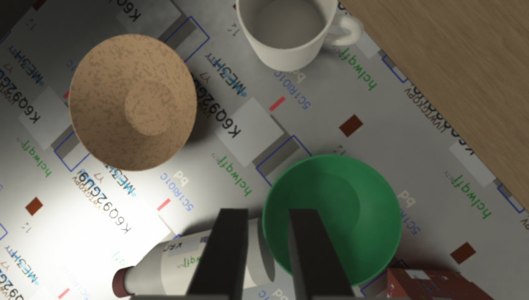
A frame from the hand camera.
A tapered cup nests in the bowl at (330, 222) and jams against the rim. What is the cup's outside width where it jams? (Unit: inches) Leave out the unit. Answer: 4.8
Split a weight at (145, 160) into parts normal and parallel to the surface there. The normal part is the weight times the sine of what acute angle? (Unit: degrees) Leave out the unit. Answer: 44
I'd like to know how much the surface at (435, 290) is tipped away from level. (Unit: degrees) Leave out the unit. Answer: 90
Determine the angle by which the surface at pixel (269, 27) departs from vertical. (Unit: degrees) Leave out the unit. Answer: 90
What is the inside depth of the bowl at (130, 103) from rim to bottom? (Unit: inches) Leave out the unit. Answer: 1.4
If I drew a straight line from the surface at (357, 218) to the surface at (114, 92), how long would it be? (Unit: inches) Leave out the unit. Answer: 12.0
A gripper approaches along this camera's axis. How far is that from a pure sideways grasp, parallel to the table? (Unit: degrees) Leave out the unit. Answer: 83
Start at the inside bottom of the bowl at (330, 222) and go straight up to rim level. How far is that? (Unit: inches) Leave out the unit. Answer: 2.0
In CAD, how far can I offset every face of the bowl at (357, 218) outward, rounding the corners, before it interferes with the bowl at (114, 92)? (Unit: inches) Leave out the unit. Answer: 3.8
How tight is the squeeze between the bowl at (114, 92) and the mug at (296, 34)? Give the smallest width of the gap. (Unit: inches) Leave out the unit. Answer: 2.6
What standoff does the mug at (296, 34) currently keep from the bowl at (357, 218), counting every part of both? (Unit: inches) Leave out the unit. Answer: 3.5
